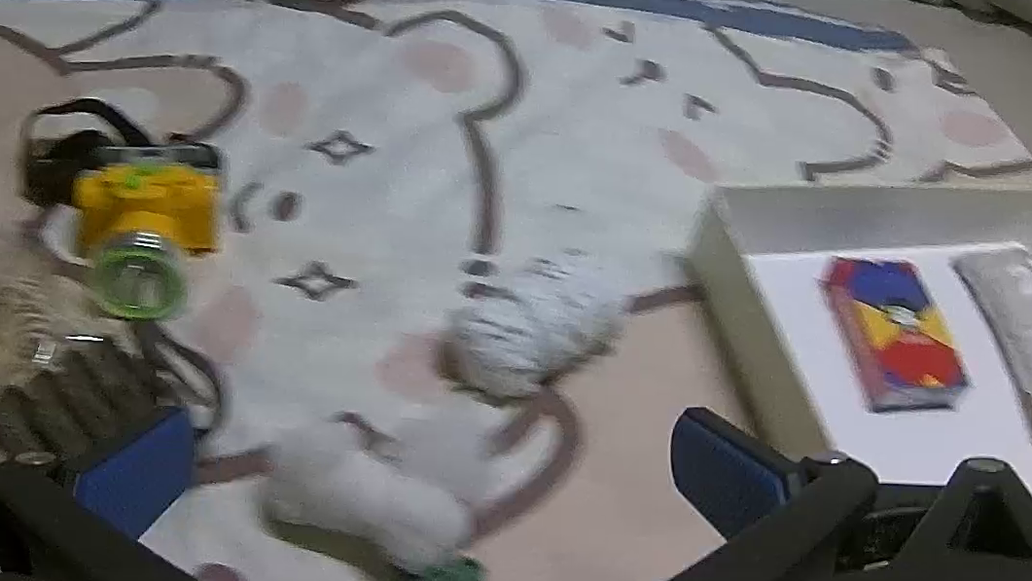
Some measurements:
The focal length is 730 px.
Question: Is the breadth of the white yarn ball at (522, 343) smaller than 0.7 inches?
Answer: No.

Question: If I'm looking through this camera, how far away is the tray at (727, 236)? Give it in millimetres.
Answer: ~328 millimetres.

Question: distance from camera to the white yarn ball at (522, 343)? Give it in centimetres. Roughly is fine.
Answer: ~29 centimetres.

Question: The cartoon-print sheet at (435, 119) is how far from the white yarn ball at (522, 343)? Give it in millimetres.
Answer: ~191 millimetres.

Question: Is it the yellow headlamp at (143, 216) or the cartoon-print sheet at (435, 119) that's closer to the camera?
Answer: The yellow headlamp.

